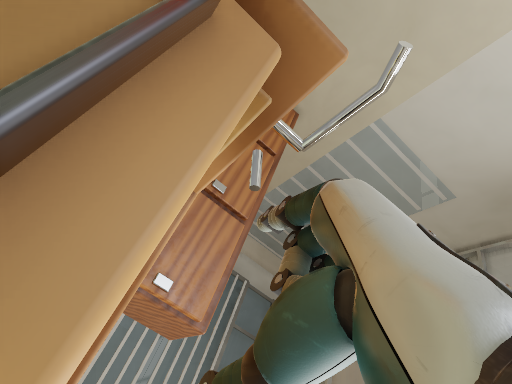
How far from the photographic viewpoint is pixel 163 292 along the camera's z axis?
976 mm

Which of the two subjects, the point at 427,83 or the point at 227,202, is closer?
the point at 227,202

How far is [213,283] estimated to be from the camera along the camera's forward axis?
3.575ft

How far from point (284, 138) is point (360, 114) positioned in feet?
3.996

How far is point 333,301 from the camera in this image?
9.2 centimetres

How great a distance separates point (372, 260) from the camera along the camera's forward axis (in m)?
0.089

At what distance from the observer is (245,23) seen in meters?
0.105

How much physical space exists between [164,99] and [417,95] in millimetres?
1976

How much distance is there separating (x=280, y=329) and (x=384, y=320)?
0.036 meters

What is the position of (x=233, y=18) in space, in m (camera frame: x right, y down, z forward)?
(-0.007, -0.057, 0.101)

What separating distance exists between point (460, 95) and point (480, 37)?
1.110 ft

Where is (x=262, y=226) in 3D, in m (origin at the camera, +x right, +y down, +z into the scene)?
(0.004, 0.024, 0.215)

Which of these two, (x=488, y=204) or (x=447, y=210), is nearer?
(x=488, y=204)

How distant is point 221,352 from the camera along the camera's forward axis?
2786 mm

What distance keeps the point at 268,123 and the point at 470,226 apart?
259.7 centimetres

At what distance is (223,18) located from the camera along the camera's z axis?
0.321ft

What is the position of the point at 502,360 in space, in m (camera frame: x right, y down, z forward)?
(0.046, 0.032, 0.058)

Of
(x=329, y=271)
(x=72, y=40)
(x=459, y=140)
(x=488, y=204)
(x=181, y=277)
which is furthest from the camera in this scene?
(x=488, y=204)

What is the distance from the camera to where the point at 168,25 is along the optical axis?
0.065 m

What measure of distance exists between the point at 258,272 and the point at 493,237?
221.6 cm

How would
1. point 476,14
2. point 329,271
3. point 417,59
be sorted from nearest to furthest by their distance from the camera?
point 329,271
point 476,14
point 417,59

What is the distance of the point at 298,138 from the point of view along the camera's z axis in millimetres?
784

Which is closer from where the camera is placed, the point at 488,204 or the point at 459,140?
the point at 459,140
